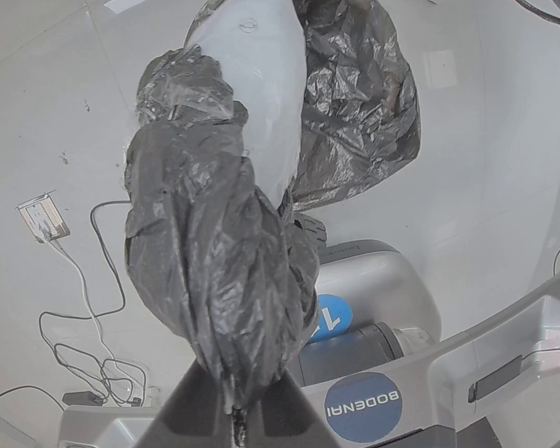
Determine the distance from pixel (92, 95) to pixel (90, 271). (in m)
0.454 m
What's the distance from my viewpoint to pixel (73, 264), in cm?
58.5 cm
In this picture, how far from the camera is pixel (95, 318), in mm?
691 mm
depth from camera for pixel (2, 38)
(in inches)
11.2 in
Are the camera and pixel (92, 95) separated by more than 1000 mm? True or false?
false
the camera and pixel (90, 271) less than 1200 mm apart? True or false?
true
